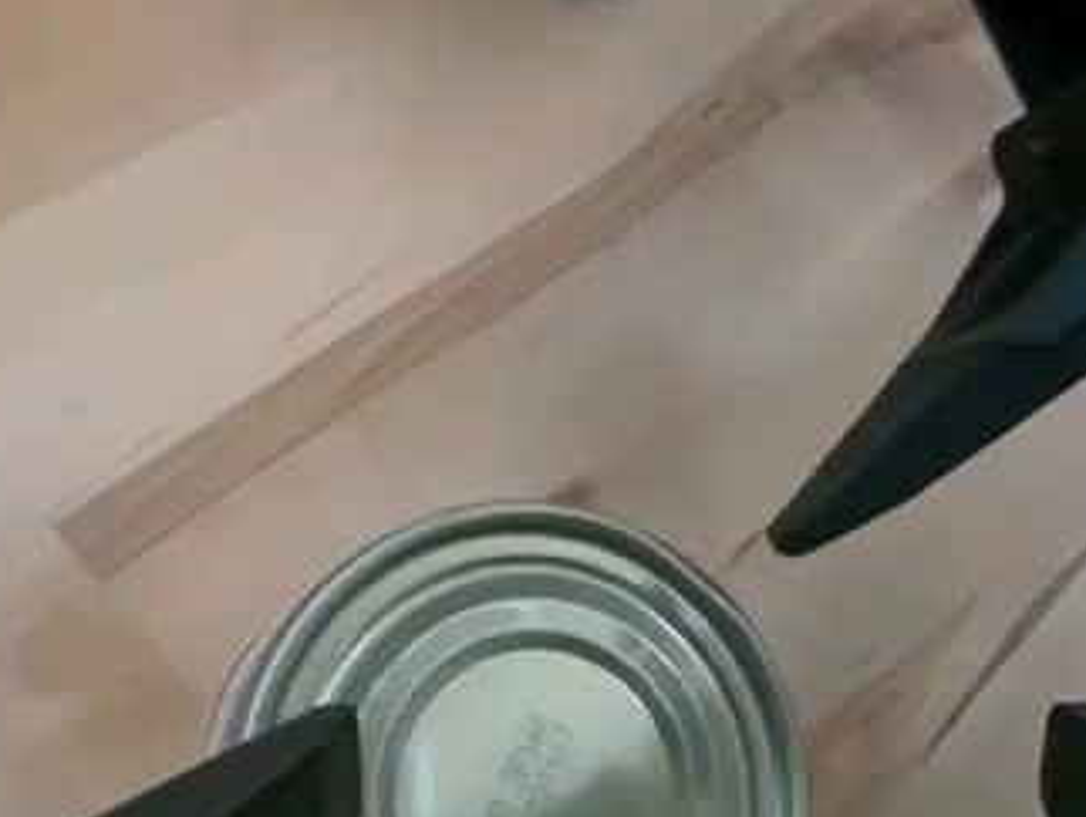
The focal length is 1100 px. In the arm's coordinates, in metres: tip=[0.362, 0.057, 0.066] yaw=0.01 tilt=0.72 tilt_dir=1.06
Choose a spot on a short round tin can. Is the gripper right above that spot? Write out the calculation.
Short round tin can: pixel (510, 805)
Going straight down, the gripper lands at: (570, 769)
Error right in the image ≈ -0.008 m
Error up in the image ≈ -0.004 m
Image right, in the arm's axes = (cos(yaw), sin(yaw)) = (cos(0.01), sin(0.01)) = (1.000, 0.010)
Image up, in the arm's axes = (-sin(yaw), cos(yaw)) = (-0.010, 1.000)
Move = error right × image right + error up × image up = -0.008 × (1.000, 0.010) + (-0.004) × (-0.010, 1.000) = (-0.008, -0.004) m
New position = tip + move = (0.362, 0.057) + (-0.008, -0.004) = (0.354, 0.053) m
Distance to move = √((-0.008)² + (-0.004)²) = 0.009 m
Lined up (within 0.02 m)? 0.009 < 0.02, so yes
